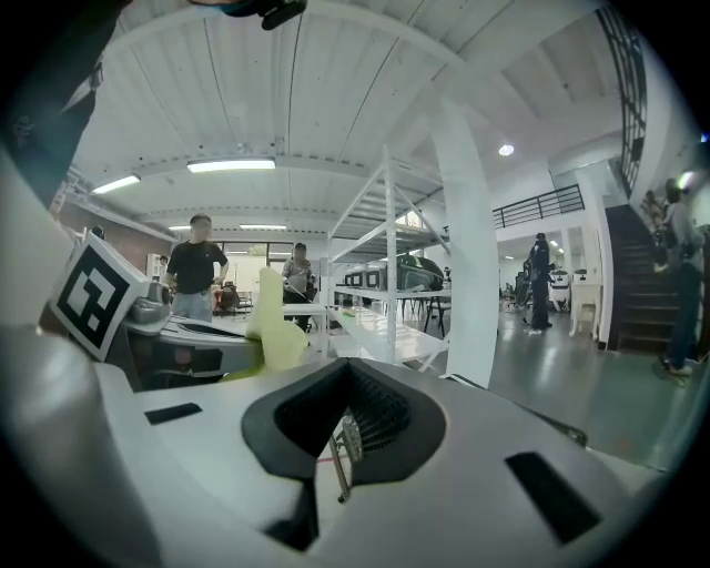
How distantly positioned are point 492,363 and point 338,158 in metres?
2.964

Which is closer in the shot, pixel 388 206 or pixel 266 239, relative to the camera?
pixel 388 206

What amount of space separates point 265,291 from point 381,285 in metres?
1.219

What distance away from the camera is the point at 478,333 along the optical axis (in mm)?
884

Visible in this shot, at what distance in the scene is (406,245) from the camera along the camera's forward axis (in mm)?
1583

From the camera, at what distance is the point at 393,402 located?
0.067 meters

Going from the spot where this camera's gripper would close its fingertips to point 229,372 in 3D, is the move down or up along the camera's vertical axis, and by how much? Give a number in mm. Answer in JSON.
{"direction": "down", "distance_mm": 30}

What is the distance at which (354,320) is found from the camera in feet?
6.831

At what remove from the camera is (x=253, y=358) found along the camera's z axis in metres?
0.140

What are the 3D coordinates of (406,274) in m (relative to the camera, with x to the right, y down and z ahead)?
(0.353, -0.032, 1.053)

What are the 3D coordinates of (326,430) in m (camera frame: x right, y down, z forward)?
(-0.015, 0.092, 0.081)

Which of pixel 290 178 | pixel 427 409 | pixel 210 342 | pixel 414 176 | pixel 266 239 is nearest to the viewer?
pixel 427 409

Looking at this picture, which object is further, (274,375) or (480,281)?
(480,281)

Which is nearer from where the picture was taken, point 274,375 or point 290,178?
point 274,375

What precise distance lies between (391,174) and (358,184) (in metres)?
2.289

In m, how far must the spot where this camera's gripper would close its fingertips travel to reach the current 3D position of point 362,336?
1.443

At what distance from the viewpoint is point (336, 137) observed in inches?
70.19

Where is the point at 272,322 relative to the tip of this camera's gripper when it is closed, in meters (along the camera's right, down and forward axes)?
(-0.073, -0.010, 0.050)

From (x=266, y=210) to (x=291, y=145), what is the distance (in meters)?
2.462

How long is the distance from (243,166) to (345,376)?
8.428 feet

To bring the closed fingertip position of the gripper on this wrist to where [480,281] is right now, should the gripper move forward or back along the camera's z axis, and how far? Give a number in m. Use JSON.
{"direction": "forward", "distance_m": 0.763}

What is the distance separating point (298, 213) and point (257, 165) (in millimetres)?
2442

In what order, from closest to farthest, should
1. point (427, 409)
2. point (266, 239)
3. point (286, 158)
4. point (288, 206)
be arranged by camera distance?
point (427, 409)
point (286, 158)
point (288, 206)
point (266, 239)

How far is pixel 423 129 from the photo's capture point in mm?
1313

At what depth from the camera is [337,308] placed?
2.767m

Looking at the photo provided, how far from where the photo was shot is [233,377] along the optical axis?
12.6cm

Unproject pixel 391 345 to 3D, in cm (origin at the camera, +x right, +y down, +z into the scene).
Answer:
(22.8, 38.5, 92.9)
